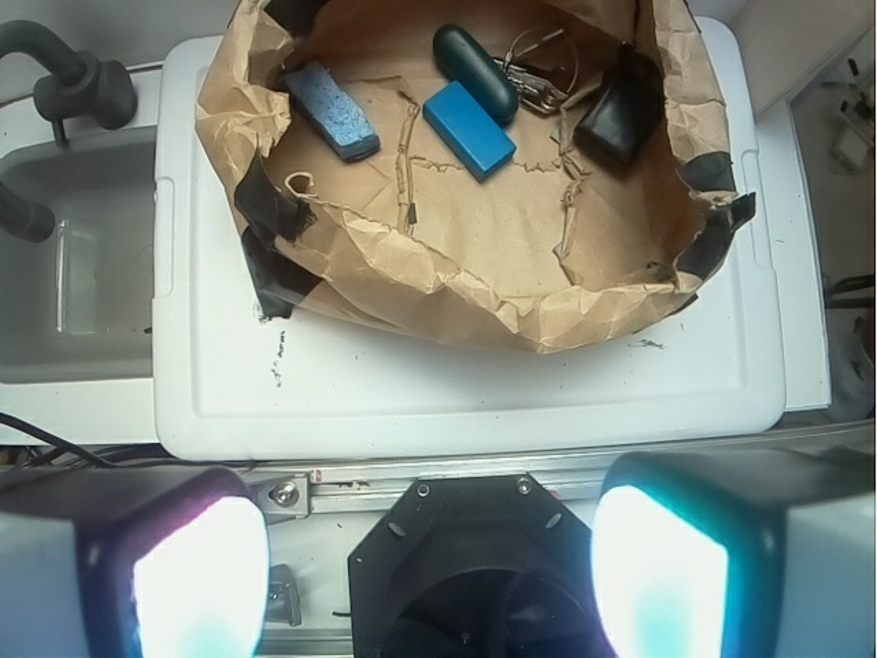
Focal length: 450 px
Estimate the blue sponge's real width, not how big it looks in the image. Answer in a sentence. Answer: The real-world width of the blue sponge is close to 2.9 centimetres.
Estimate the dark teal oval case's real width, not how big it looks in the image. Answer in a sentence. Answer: The real-world width of the dark teal oval case is close to 2.5 centimetres.
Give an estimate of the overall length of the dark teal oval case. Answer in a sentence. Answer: The maximum extent of the dark teal oval case is roughly 7.2 centimetres.
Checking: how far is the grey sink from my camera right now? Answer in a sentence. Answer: The picture puts the grey sink at a depth of 31.8 centimetres.
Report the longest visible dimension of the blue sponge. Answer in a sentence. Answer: The physical length of the blue sponge comes to roughly 6.9 centimetres.
